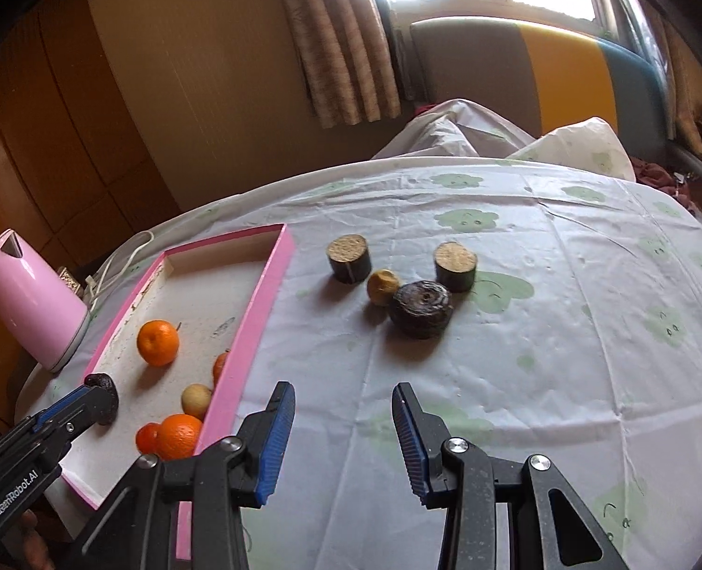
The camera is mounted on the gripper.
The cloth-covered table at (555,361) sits 146 millimeters from the camera.
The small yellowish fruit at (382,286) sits 204 millimeters from the camera.
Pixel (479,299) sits 200 millimeters from the camera.
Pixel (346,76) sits 787 millimeters from the camera.
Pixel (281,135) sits 1163 millimeters from the camera.
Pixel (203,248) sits 313 millimeters from the camera.
